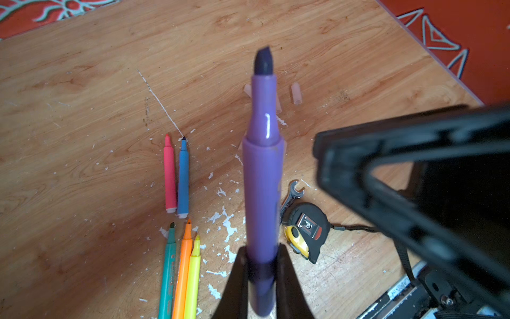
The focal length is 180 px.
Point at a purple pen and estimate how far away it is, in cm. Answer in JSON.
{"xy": [263, 141], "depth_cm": 5.9}
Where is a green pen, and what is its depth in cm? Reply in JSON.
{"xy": [170, 250], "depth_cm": 25.2}
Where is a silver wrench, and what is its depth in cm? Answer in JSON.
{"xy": [294, 194], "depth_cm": 28.9}
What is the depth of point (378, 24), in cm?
41.9
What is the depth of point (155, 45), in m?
0.37
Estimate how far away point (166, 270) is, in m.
0.24
